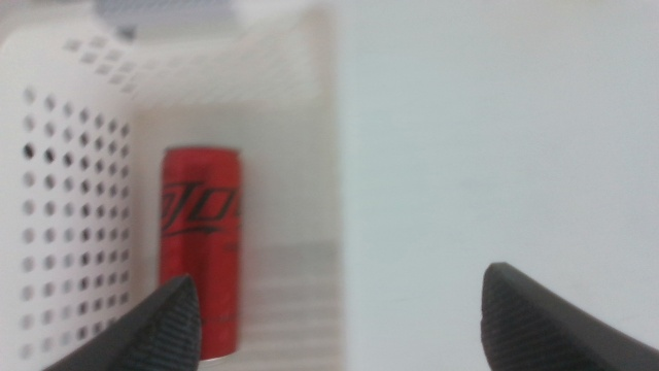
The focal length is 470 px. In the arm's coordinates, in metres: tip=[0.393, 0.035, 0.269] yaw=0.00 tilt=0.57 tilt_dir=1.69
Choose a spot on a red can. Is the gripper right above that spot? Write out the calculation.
Red can: at (201, 247)
Spot straight below the gripper: (366, 279)
Offset right in the picture: about -0.106 m
Offset up in the picture: about 0.026 m
Picture right, in the arm's axes = (cos(yaw), sin(yaw)) = (cos(0.00), sin(0.00)) = (1.000, 0.000)
Picture up, in the arm's axes = (-sin(yaw), cos(yaw)) = (0.000, 1.000)
Move = offset right * picture right + offset up * picture up = -0.106 * (1.000, 0.000) + 0.026 * (0.000, 1.000) = (-0.106, 0.026) m
New position = tip + move = (0.393, 0.035) + (-0.106, 0.026) = (0.287, 0.061) m
Length of the move = sqrt((-0.106)^2 + 0.026^2) = 0.109 m
Lined up (within 0.02 m)? 0.109 >= 0.02, so no
